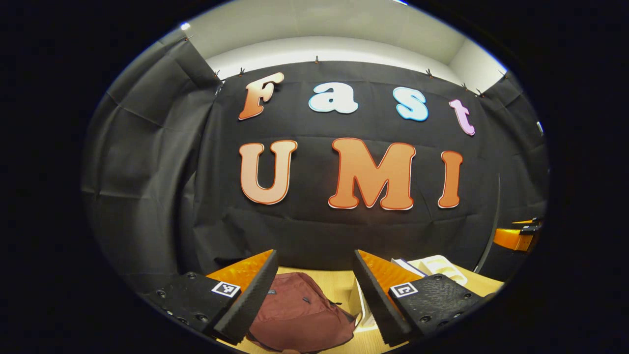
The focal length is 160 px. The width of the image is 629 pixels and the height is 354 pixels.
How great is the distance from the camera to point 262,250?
0.712 meters

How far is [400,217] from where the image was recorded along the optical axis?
0.637 metres

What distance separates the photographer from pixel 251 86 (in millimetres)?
798

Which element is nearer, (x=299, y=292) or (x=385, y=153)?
(x=299, y=292)

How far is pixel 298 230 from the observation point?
0.688 metres

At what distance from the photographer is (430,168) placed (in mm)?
646

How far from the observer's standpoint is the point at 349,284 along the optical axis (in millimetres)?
547

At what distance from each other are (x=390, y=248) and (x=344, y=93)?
3.086 ft

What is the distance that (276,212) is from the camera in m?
0.715

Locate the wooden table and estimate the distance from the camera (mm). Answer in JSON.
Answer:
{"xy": [339, 281], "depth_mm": 580}

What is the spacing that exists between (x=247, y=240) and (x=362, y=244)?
0.582m

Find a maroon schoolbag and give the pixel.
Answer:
(300, 314)

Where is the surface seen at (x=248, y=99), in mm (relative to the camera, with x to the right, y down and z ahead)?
(-399, -565, 789)

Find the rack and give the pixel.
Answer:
[437,266]

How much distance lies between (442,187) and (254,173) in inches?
38.80

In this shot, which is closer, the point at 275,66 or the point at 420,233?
the point at 420,233

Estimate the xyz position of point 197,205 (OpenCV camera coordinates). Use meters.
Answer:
(-0.628, 0.155, 0.674)

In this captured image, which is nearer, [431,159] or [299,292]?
[299,292]

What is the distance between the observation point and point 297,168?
2.317 feet

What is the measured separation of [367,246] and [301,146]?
2.023 ft
